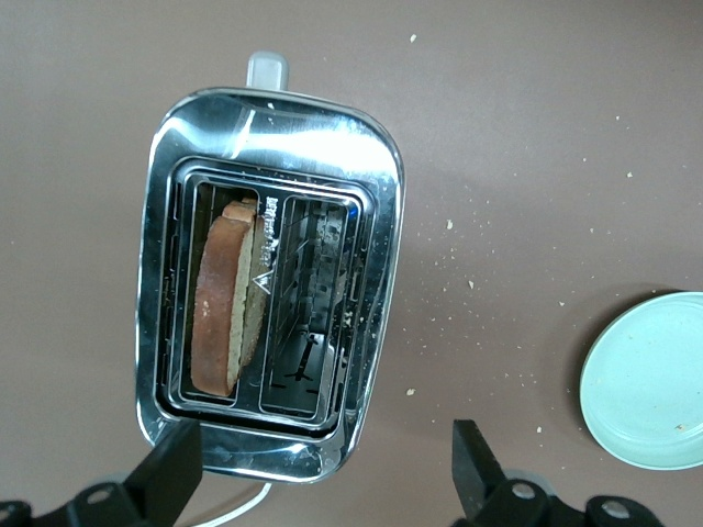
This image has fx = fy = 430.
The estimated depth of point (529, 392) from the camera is 46 centimetres.
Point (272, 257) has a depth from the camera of 25 centimetres.
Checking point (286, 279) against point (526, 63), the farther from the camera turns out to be point (526, 63).
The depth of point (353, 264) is 25 centimetres.
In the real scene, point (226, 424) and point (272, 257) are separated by 12 centimetres, point to point.
